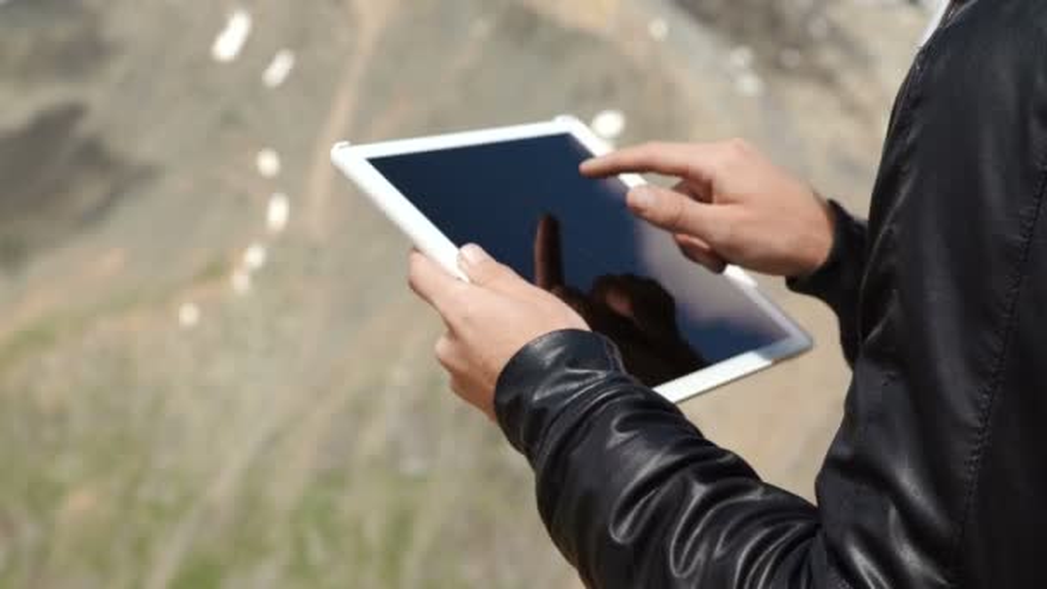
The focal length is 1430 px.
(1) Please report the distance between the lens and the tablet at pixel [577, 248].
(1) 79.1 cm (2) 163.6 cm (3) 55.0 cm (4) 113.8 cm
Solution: 1
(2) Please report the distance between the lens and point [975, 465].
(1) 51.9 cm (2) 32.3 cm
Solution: 1
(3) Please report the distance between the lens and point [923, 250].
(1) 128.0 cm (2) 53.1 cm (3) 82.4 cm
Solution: 2
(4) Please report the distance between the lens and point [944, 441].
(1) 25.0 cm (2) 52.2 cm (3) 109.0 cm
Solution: 2
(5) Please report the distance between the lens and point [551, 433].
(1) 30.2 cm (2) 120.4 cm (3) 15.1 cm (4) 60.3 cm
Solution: 4
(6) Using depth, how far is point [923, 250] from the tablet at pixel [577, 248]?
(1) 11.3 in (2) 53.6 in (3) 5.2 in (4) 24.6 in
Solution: 1
